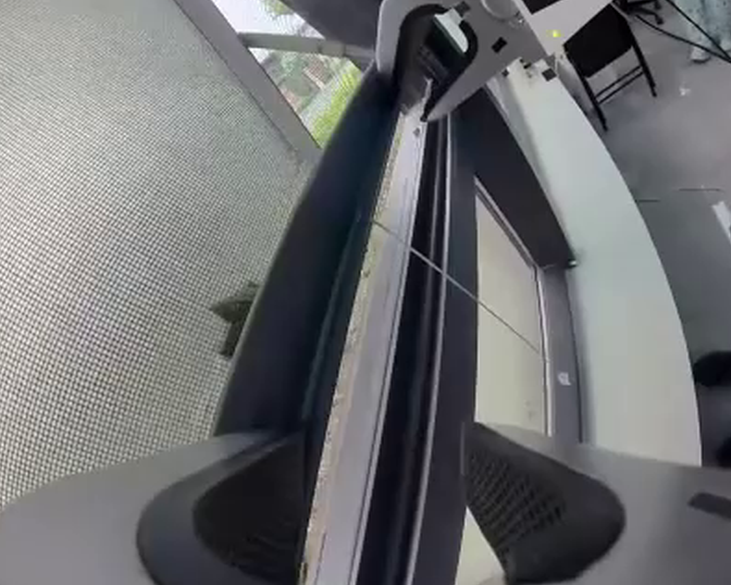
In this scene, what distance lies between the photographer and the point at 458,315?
0.677ft

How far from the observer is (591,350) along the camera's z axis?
0.624 meters

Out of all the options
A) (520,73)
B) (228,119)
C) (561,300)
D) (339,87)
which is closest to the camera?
(228,119)

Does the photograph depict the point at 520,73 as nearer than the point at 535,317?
No

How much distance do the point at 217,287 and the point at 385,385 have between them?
32.7cm

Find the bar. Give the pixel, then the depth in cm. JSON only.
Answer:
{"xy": [400, 286], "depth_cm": 20.4}

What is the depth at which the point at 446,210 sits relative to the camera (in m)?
0.237

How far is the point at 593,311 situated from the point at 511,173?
0.475 meters

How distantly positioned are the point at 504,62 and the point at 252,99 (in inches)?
19.21

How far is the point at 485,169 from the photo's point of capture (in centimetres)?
56.5

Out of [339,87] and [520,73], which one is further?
[520,73]

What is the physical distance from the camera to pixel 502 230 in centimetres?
72.1

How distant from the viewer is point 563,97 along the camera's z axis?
3.427ft

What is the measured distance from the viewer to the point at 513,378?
2.110 feet

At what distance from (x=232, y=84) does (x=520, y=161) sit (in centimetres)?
60.2

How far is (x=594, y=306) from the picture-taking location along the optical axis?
0.660 metres

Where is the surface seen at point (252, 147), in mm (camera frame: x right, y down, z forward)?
(-208, -264, 462)

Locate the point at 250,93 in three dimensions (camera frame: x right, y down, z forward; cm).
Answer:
(-22.6, -38.2, 45.6)
